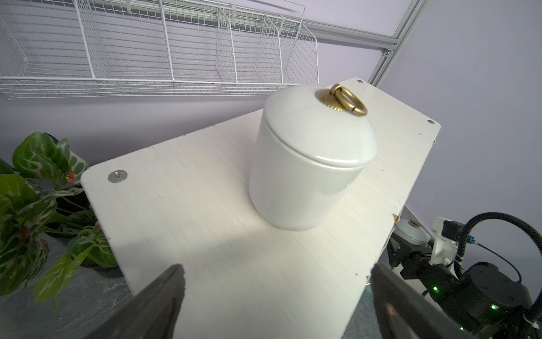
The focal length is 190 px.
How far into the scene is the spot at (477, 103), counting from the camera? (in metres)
0.542
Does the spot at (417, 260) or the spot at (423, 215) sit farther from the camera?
spot at (423, 215)
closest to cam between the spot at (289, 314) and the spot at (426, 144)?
spot at (289, 314)
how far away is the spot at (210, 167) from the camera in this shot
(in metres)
0.173
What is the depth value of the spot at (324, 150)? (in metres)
0.097
